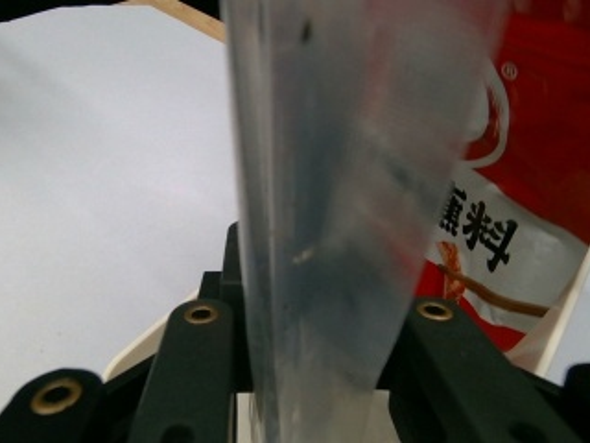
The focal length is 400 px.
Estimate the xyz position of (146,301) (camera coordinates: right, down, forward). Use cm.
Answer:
(-9.9, 5.4, 26.0)

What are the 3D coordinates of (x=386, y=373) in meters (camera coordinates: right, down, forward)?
(0.017, 0.029, 0.078)

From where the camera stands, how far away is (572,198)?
138 millimetres

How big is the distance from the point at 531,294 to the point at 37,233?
31.2cm

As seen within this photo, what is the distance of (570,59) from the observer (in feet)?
0.405

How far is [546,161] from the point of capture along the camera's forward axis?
0.465 feet

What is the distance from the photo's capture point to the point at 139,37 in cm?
51.6

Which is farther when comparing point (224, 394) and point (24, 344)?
point (24, 344)

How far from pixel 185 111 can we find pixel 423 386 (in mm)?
399

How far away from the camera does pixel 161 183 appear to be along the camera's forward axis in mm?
336

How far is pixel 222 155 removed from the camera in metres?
0.369

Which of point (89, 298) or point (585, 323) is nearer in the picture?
point (89, 298)

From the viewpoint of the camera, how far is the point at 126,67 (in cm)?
46.2

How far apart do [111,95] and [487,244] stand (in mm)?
397

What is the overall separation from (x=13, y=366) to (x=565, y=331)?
35.6cm

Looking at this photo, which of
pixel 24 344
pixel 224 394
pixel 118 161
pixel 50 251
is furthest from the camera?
pixel 118 161

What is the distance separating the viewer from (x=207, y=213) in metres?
0.320

